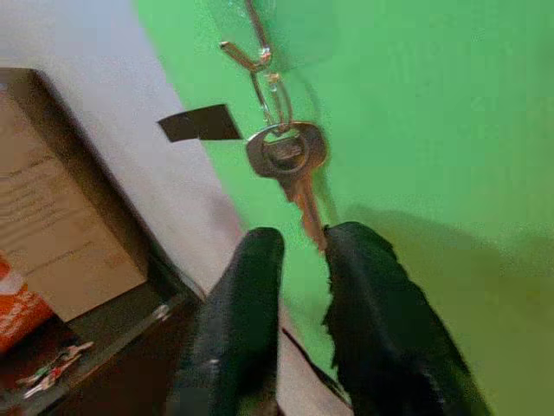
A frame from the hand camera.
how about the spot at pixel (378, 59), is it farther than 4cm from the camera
yes

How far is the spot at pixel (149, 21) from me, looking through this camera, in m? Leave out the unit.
0.162

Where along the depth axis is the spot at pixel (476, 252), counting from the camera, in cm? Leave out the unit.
8.6

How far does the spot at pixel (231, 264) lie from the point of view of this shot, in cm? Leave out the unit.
7.8

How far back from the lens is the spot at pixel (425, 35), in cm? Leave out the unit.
7.0

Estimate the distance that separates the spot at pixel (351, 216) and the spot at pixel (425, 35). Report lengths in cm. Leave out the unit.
6.3

